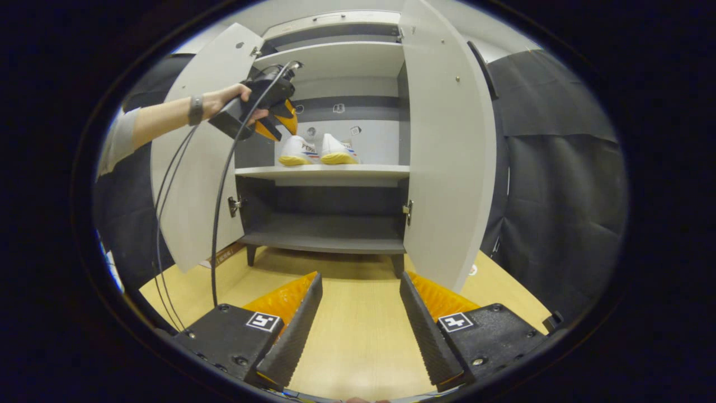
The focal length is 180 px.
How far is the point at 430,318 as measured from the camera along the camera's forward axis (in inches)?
2.98

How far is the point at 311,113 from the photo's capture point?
23.76 inches

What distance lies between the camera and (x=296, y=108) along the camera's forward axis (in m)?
0.600

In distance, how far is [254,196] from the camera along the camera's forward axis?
54.3cm

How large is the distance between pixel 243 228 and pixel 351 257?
1.268 ft

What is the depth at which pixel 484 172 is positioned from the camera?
13.0cm

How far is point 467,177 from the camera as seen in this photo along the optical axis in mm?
161

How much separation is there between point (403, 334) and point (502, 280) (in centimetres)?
40.0

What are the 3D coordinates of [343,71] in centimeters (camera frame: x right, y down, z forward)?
(-6.1, -59.0, 50.6)

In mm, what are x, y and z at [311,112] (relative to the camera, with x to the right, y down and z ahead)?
(-188, -420, 602)

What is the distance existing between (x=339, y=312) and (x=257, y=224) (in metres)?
0.434

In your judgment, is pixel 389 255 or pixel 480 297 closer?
pixel 480 297

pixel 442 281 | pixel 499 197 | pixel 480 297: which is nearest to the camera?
pixel 442 281

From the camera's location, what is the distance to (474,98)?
4.63 inches

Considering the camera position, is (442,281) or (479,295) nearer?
(442,281)

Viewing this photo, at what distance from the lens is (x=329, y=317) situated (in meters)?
0.339

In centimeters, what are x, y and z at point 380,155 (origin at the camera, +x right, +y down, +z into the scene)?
(7.9, -20.9, 63.3)

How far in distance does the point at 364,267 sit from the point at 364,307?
18.5 cm

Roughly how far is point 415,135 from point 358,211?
447 mm

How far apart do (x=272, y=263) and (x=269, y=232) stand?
0.466 ft

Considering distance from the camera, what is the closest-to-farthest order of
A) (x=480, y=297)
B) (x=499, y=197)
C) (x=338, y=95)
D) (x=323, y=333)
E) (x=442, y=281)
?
(x=442, y=281)
(x=323, y=333)
(x=480, y=297)
(x=338, y=95)
(x=499, y=197)

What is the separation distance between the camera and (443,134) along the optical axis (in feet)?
0.665

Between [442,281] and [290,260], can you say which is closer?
[442,281]
